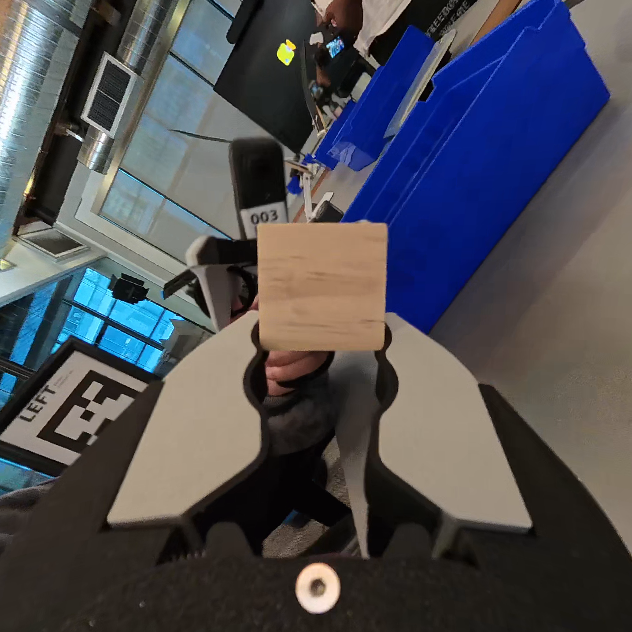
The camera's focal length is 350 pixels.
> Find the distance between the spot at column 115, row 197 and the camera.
497.3 centimeters
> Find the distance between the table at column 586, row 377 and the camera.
19.9 centimeters
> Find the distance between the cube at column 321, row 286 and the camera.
10.6 centimeters
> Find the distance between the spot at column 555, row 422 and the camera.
20.0 centimeters
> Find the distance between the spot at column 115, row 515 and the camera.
6.0 centimeters
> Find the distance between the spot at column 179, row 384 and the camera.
9.1 centimeters
